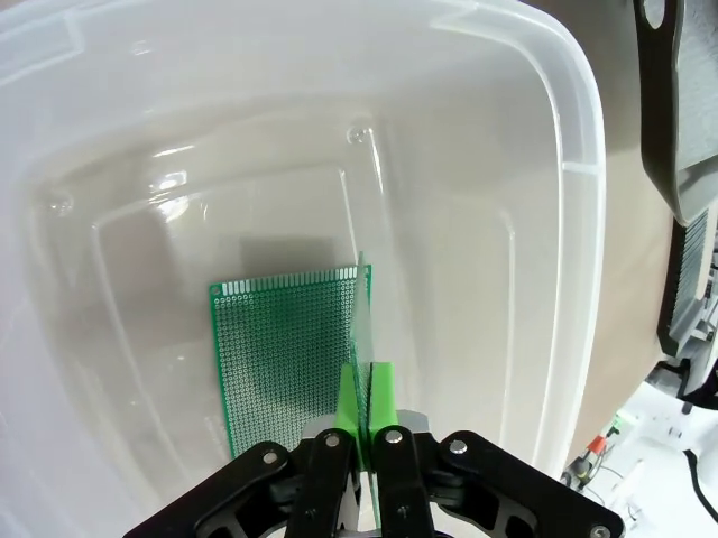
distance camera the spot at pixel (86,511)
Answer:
~0.151 m
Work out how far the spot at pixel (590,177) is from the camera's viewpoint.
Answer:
~0.122 m
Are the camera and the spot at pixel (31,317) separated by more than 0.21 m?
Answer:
no
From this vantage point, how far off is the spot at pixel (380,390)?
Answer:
~0.127 m
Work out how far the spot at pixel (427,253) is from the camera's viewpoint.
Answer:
~0.213 m
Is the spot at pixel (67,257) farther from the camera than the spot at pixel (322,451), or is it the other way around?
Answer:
the spot at pixel (67,257)
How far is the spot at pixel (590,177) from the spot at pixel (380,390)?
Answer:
~0.102 m
